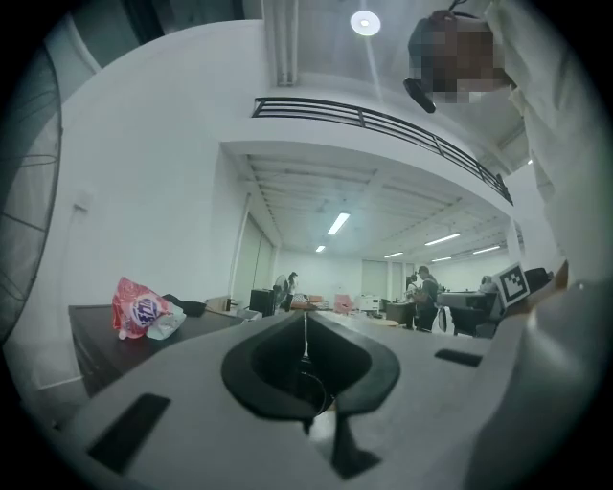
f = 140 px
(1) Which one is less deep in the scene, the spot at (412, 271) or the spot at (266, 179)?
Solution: spot at (266, 179)
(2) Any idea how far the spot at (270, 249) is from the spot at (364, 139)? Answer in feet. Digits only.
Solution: 15.9
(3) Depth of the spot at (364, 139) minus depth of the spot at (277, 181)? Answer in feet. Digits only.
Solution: -3.4
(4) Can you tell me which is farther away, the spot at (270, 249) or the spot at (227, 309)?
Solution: spot at (270, 249)
